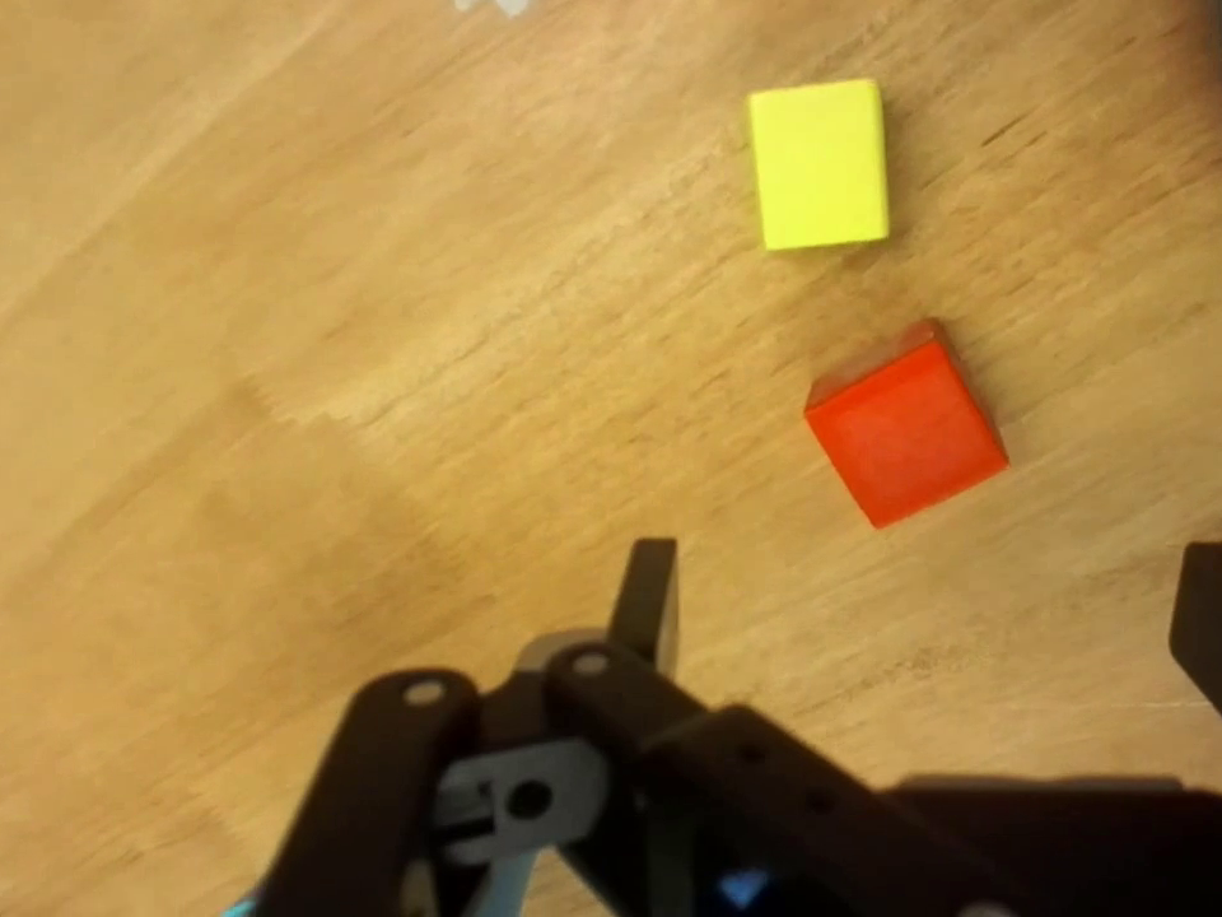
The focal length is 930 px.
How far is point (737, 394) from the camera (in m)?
0.254
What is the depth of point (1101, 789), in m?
0.096
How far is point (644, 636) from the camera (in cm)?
12.5
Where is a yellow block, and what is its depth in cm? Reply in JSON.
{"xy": [820, 167], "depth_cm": 20.4}
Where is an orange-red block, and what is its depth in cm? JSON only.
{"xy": [909, 437], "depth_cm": 22.1}
